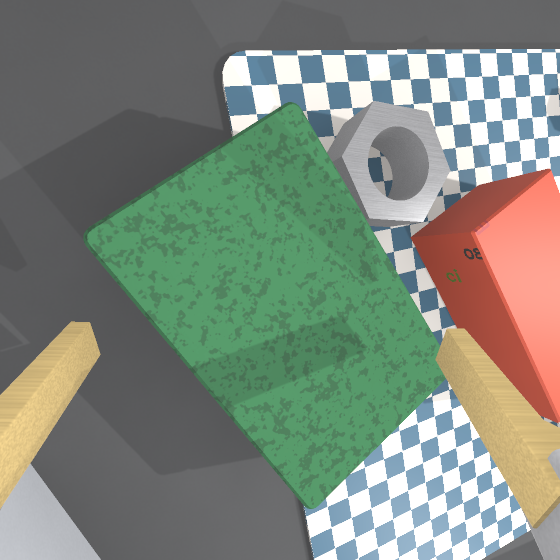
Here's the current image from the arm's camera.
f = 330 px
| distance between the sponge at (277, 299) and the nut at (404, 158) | 3.1 in |
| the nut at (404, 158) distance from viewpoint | 5.1 in |
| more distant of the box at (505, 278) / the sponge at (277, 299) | the box |
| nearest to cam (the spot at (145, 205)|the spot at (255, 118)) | the spot at (145, 205) |
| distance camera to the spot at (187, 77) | 4.4 in |
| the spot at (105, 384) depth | 4.4 in |
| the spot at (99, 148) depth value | 4.2 in |
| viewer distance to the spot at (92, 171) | 4.2 in |
